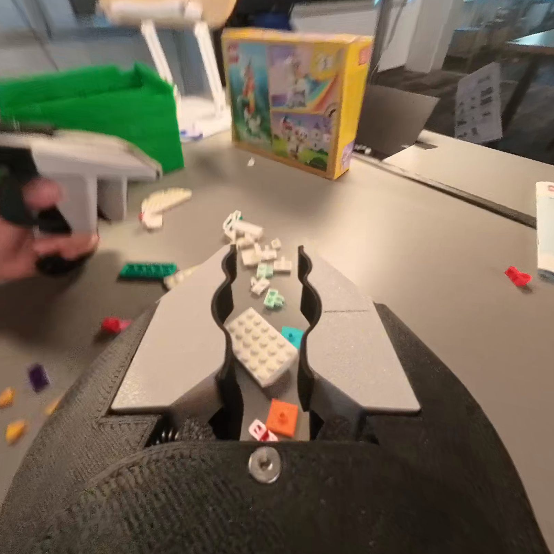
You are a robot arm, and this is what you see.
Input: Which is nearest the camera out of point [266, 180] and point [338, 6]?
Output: Point [266, 180]
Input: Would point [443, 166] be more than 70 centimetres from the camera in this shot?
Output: No
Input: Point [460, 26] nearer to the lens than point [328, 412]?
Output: No
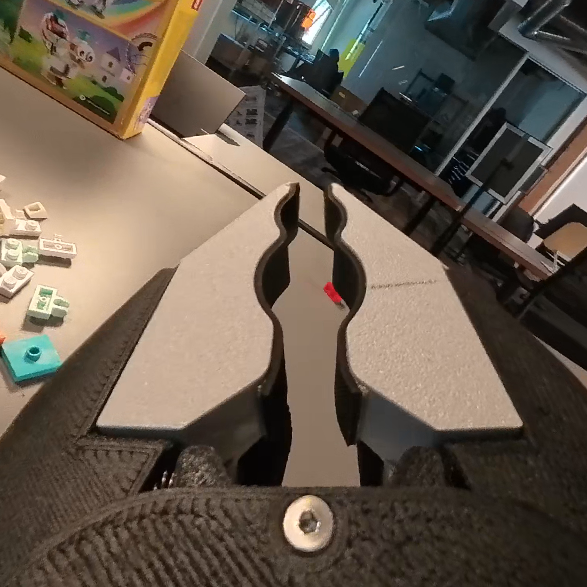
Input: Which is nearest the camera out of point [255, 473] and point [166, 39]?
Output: Point [255, 473]
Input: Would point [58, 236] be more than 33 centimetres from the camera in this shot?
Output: No
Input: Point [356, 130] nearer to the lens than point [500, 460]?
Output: No
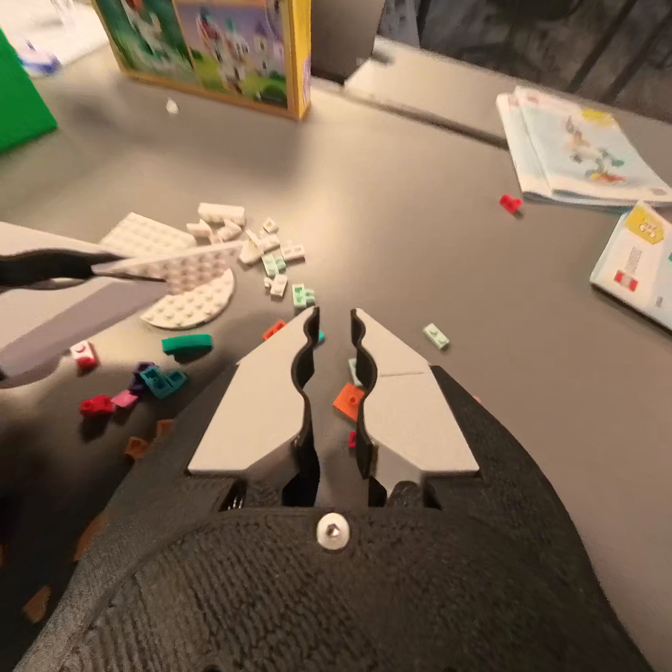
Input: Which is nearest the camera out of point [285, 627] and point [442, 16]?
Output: Point [285, 627]
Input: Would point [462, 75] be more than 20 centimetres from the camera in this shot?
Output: Yes
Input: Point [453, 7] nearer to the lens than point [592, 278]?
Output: No
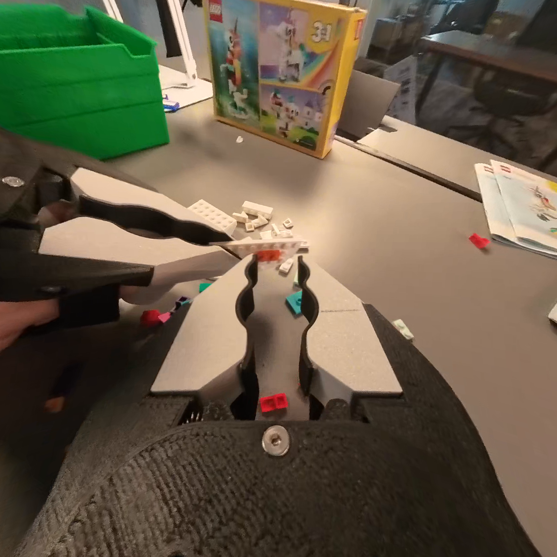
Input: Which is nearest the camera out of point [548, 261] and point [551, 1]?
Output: Point [548, 261]
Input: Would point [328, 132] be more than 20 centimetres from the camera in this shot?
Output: Yes
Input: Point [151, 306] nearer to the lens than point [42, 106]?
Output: Yes
